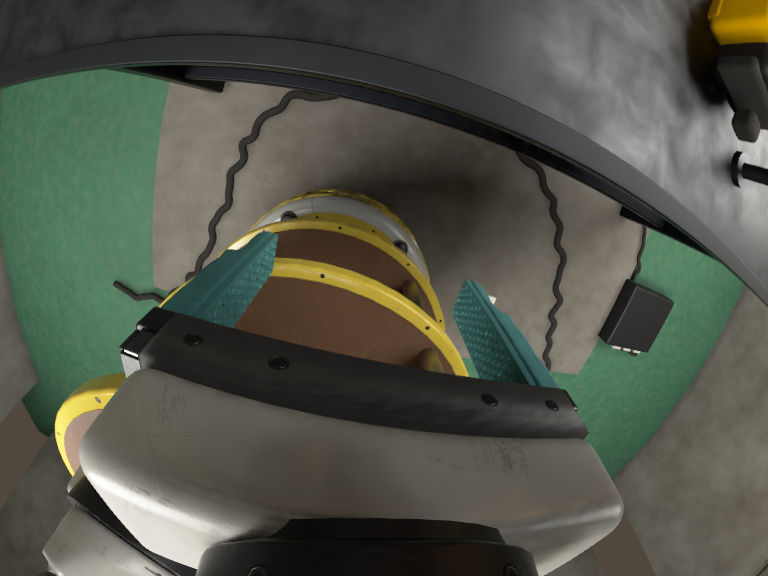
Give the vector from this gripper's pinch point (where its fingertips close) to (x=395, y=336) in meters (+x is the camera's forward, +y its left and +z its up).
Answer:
(0.221, -0.023, -0.069)

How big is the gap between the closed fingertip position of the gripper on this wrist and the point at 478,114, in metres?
0.14

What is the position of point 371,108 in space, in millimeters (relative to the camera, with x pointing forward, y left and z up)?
(870, 38, 540)

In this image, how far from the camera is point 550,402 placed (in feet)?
0.25

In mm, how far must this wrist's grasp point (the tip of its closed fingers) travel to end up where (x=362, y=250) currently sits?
418

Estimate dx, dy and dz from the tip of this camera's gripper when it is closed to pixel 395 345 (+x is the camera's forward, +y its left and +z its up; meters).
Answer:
(0.227, -0.024, -0.082)

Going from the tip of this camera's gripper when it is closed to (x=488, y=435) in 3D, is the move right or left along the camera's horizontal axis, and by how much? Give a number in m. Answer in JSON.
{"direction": "right", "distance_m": 0.032}

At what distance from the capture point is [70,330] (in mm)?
1164

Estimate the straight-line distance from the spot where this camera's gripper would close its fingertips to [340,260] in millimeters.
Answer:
427

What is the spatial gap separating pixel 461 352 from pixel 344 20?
1.21m

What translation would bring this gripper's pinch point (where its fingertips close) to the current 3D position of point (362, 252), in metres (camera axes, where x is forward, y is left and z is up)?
(0.414, 0.031, 0.059)

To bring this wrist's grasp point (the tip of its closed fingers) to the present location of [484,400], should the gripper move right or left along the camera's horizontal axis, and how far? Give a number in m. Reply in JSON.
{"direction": "right", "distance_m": 0.033}

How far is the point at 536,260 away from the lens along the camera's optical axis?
1.10 metres

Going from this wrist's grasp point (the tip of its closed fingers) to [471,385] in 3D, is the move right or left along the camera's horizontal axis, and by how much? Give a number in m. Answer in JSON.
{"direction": "right", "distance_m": 0.031}

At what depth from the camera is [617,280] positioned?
114.6cm

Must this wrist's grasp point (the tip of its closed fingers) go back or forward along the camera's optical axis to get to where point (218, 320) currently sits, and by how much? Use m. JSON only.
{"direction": "back", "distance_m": 0.081}

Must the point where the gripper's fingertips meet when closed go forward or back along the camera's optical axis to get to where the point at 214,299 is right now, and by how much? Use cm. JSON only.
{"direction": "back", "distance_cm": 8.7}

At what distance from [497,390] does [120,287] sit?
150.7 cm

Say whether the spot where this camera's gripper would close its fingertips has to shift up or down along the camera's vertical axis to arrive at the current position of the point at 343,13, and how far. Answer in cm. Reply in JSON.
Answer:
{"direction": "up", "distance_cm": 19.6}

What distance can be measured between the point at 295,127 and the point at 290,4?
789 mm
